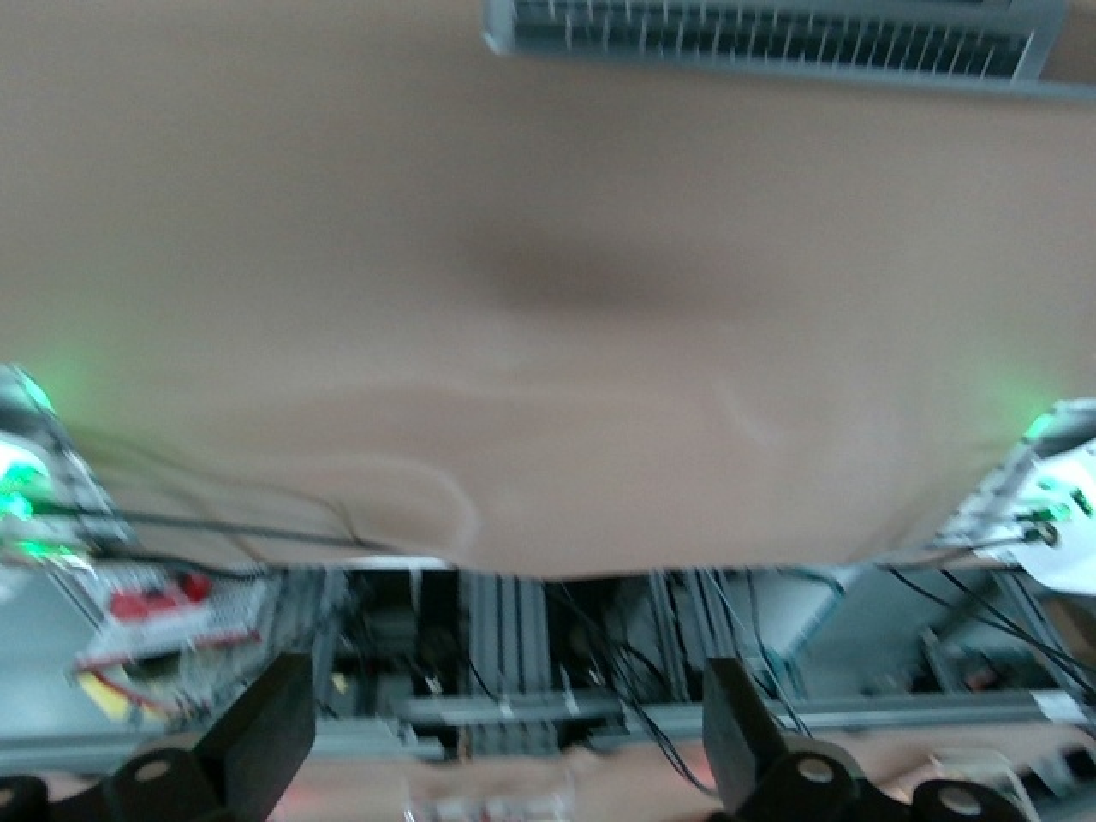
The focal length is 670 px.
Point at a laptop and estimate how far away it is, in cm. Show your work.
Location: (771, 36)
Opposite edges: (490, 49), (1057, 49)
Size in the image = 1057 − 490 = 567 px
Real size ≈ 30.7 cm
Depth = focal length × real size ÷ size in the image = 670 × 30.7 ÷ 567 = 36.3 cm
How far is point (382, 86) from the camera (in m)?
0.35
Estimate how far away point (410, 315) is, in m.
0.46
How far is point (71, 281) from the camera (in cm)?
41.9
